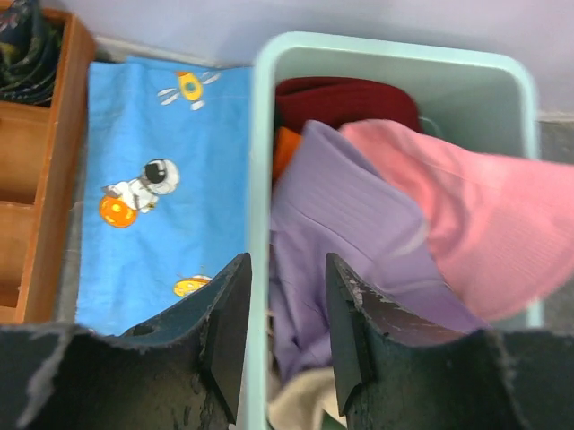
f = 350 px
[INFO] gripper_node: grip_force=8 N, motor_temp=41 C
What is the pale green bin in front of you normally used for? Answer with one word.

Storage

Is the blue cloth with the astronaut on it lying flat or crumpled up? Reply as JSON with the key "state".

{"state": "flat"}

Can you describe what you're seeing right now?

My two dark gripper fingers are above a pale green bin holding crumpled cloths in purple, pink, dark red and other colours, with a blue space-themed cloth and a brown wooden tray to the left.

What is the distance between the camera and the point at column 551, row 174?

209mm

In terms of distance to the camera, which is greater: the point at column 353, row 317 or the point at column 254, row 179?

the point at column 254, row 179

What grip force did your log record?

The log recorded a grip force of 8 N.

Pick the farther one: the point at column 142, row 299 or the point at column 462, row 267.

the point at column 142, row 299

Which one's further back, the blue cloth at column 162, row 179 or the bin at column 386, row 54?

the blue cloth

